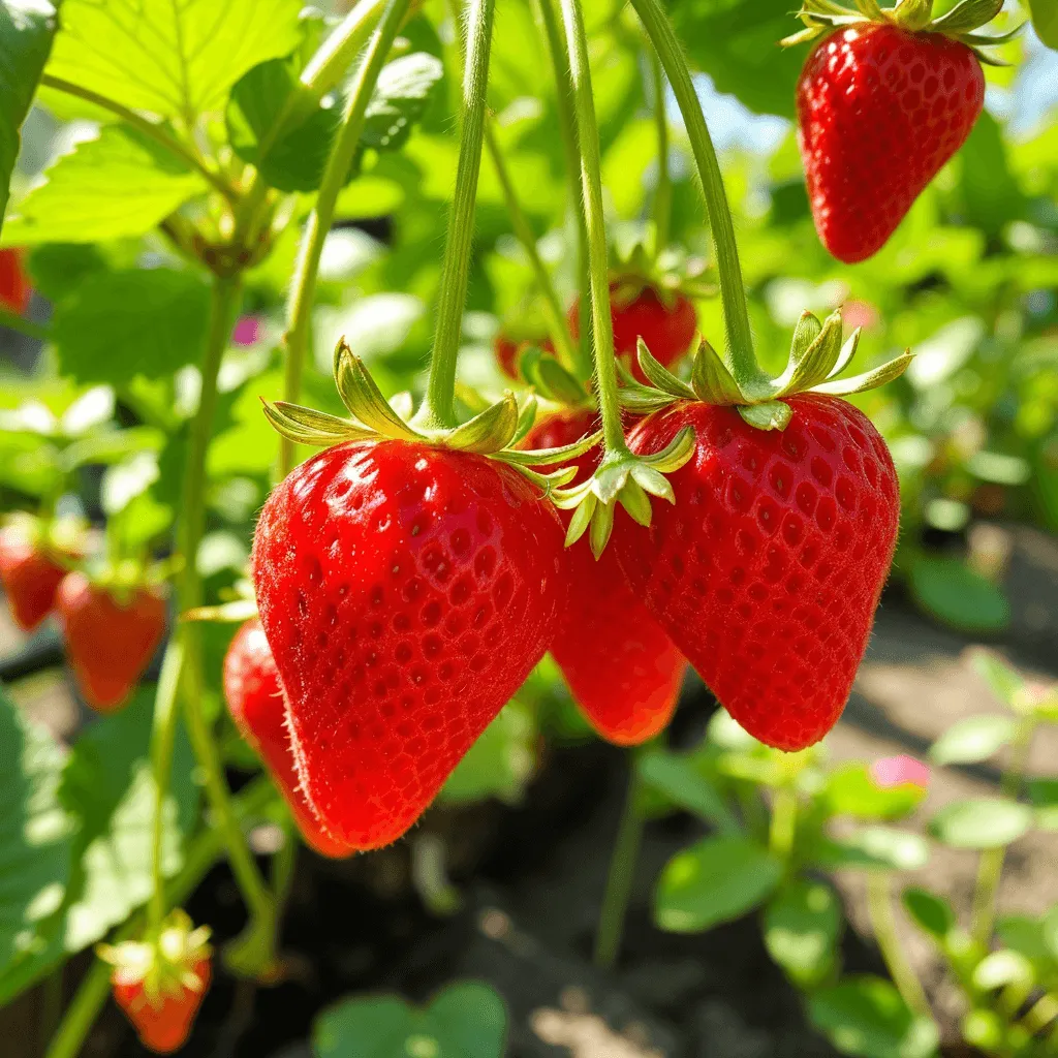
[request] Find the real distance, not the image one, between the strawberry at pixel column 401, row 619 and point column 320, row 484. I need it in cm. Tell me briefly.
[reply] ~1.8 centimetres
[request] depth check: the green leaf at pixel column 131, row 324 beyond the strawberry at pixel column 401, row 619? Write 1 for yes and 0 for no.
[reply] 1
[request] Camera distance of the green sepal at pixel column 313, row 426? I need it in cm. Tell me briefly.
[reply] I'd say 18.1 centimetres.
[request] Could you check if the strawberry calyx at pixel column 408, row 428 is closer to the camera than 10 centimetres? Write 1 for yes and 0 for no.
[reply] 0
